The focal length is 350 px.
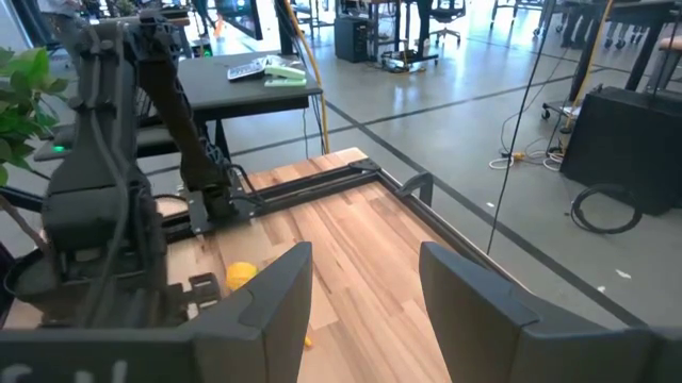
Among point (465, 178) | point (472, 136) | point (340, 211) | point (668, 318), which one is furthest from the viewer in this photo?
point (472, 136)

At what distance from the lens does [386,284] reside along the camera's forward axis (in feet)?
1.87

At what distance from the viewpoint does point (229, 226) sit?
2.332 ft

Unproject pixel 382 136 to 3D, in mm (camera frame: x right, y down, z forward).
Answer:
(382, -496, 3005)

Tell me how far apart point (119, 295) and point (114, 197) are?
8.2 centimetres

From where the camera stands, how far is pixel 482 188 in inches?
89.67

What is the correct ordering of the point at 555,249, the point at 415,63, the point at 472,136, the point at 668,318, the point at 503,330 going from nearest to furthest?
the point at 503,330 → the point at 668,318 → the point at 555,249 → the point at 472,136 → the point at 415,63

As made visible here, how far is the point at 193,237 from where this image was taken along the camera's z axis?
68.8 cm

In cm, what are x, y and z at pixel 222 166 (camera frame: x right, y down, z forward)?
(-21.2, -5.0, 63.2)

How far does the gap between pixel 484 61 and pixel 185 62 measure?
4572mm

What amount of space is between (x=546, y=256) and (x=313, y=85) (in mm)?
1500

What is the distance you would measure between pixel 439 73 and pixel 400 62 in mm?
596

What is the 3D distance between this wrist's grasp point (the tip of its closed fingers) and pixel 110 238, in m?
0.26

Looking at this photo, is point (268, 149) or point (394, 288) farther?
point (268, 149)

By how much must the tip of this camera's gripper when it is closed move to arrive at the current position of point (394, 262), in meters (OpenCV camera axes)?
(0.090, 0.103, 0.504)

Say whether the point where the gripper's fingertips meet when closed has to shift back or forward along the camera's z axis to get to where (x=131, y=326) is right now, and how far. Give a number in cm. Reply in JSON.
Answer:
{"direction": "forward", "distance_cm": 16.4}

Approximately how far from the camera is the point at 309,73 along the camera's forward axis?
1043 millimetres

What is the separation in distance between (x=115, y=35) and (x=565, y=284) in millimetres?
1891

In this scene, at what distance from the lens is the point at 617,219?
76.11 inches

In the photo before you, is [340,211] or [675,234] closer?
[340,211]

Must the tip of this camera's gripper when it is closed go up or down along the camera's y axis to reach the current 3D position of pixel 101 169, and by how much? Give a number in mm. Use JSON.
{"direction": "up", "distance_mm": 39}

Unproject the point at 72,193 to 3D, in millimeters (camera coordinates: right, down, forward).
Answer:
(-211, -1, 272)

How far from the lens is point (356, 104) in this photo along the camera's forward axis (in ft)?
12.06

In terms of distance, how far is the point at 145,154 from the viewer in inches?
37.72

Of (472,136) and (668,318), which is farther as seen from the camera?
(472,136)

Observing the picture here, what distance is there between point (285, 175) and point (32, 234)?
49.4 centimetres

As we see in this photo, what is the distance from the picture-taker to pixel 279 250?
2.126ft
